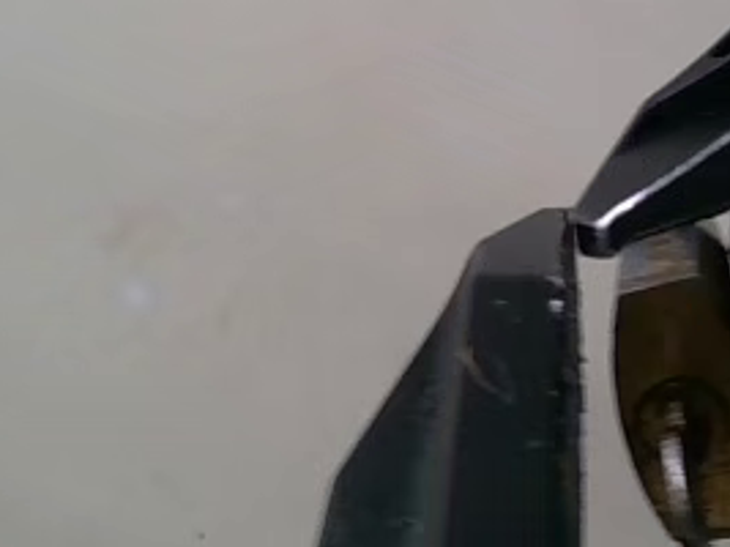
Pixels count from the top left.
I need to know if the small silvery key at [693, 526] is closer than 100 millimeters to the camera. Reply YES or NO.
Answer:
YES
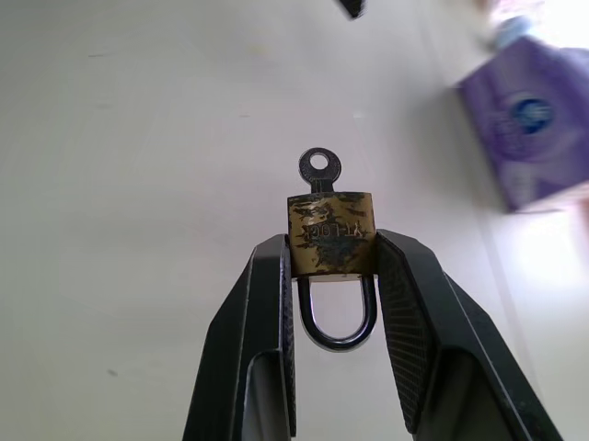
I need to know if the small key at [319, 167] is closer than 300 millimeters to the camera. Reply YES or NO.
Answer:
YES
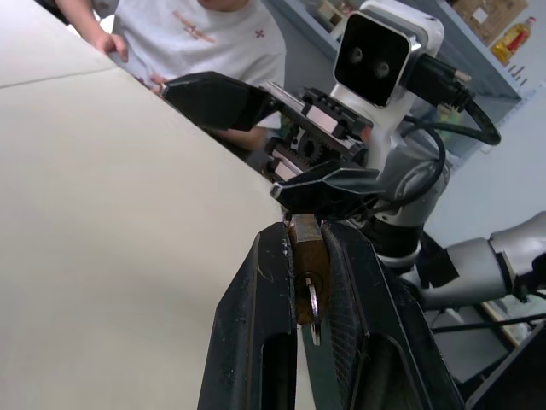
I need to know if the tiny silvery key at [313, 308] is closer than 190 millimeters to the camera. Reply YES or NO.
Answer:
YES
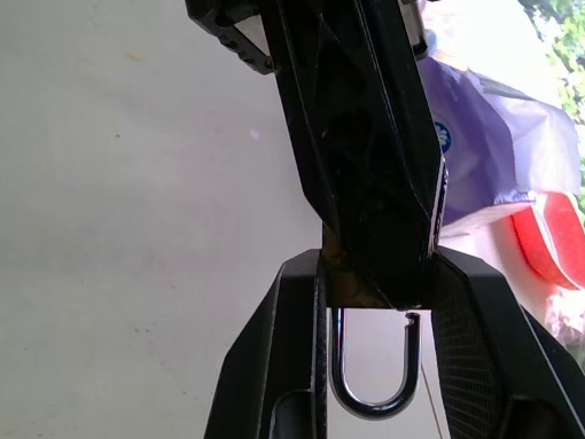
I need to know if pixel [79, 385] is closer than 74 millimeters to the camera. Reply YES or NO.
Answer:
NO
